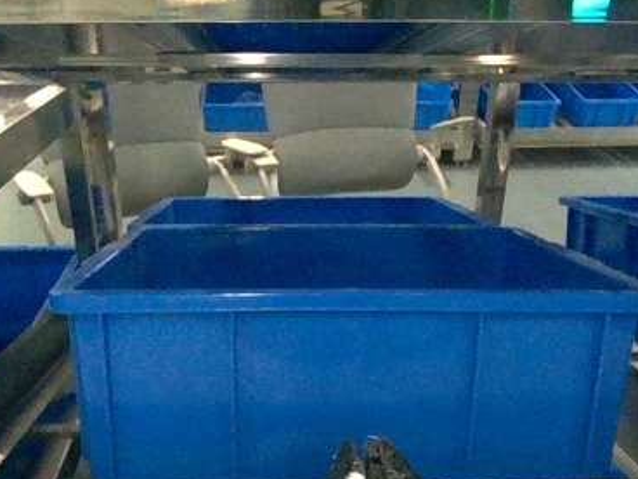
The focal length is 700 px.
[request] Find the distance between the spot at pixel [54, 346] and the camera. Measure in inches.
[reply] 35.3in
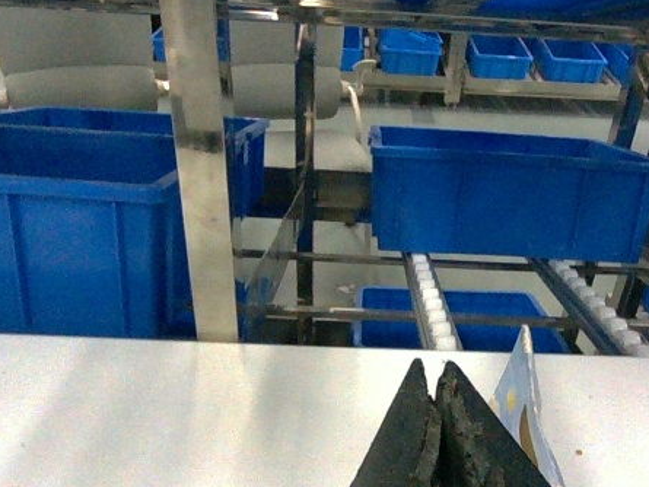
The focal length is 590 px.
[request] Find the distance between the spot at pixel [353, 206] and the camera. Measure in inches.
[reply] 48.0in
